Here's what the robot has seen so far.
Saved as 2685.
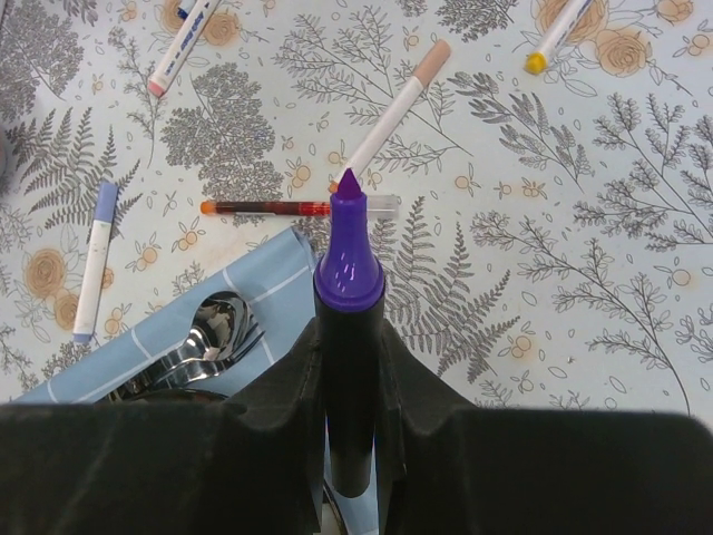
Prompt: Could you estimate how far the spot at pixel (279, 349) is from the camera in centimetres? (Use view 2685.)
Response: 28.8

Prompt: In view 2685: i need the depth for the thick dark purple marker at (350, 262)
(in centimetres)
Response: 9.2

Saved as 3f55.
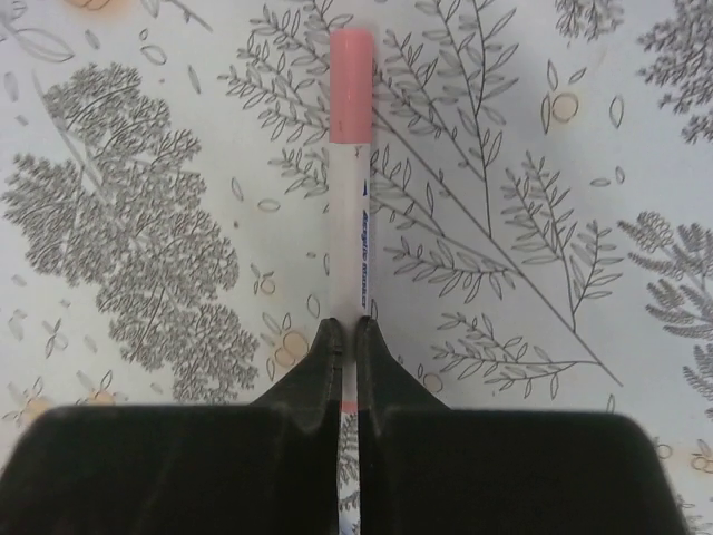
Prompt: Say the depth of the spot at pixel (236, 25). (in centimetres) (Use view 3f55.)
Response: 13.2

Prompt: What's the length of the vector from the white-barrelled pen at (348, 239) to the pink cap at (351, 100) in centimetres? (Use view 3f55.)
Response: 4.1

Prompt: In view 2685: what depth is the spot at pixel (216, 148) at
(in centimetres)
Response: 32.4

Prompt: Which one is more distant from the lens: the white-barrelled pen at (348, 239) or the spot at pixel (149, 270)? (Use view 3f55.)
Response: spot at pixel (149, 270)

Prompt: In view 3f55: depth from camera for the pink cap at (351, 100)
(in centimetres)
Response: 12.5

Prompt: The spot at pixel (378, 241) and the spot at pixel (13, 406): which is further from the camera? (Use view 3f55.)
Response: spot at pixel (13, 406)

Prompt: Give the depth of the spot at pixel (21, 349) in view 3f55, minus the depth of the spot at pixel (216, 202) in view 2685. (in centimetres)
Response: -12.3

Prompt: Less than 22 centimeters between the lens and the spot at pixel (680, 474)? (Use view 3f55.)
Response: yes

